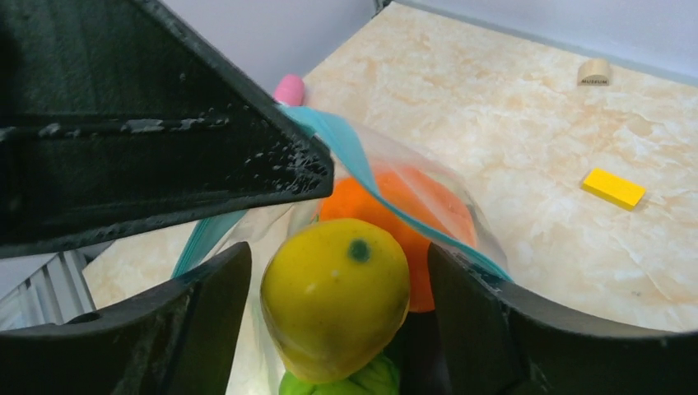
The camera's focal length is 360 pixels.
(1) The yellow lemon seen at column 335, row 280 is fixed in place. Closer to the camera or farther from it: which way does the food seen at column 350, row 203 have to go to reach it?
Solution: Closer.
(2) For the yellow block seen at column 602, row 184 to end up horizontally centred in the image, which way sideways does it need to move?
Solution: Left.
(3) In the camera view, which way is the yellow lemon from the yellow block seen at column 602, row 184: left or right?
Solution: Left.
